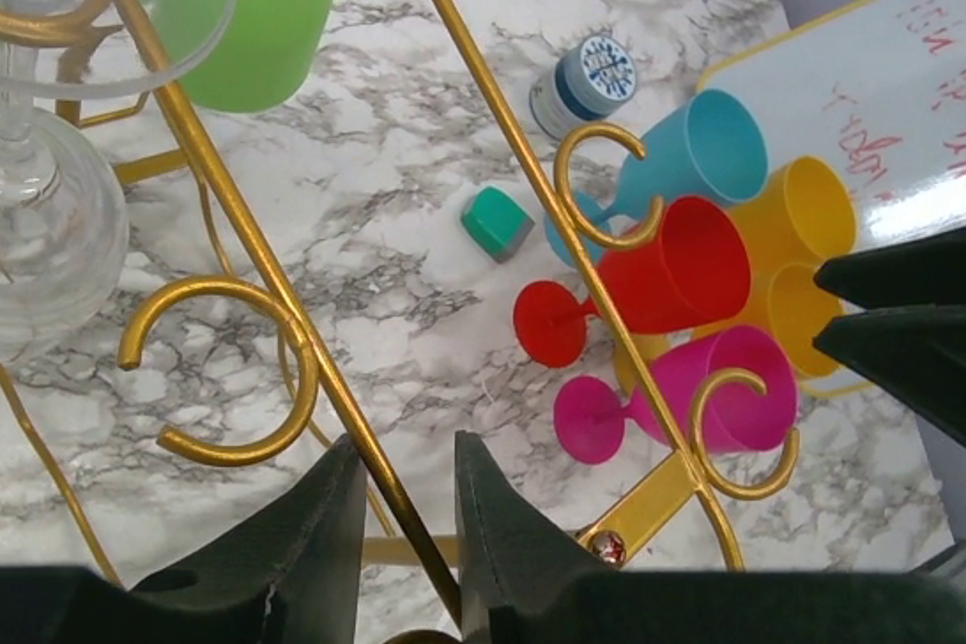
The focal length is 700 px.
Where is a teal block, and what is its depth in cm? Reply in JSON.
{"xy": [496, 222], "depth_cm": 55.5}
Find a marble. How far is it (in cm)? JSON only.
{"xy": [358, 176], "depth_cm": 52.9}
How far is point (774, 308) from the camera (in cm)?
52.9
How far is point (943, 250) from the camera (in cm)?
28.2
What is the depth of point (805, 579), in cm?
3.3
